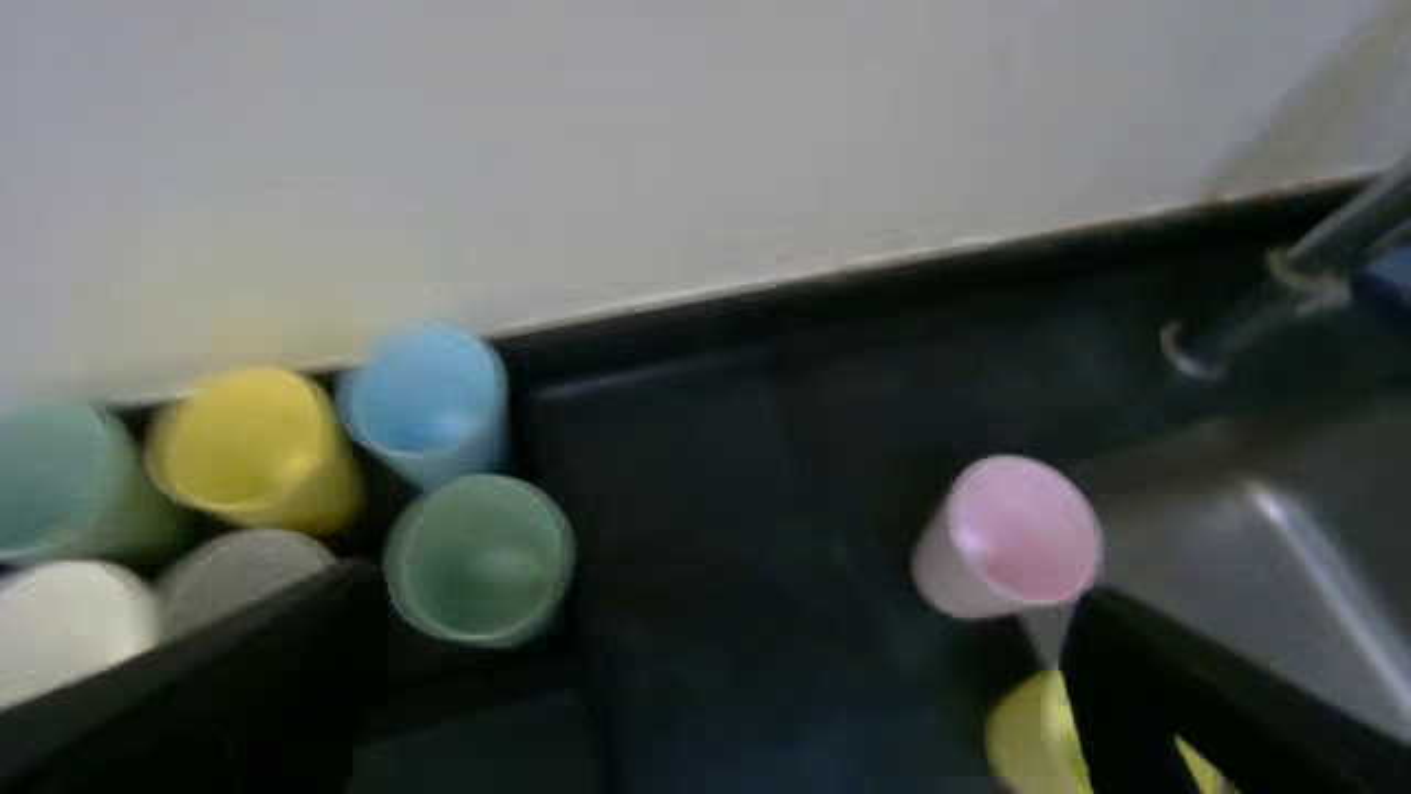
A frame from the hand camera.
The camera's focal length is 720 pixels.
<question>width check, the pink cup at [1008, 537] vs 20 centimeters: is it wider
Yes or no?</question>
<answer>No</answer>
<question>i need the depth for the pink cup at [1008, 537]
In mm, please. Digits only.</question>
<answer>388</answer>
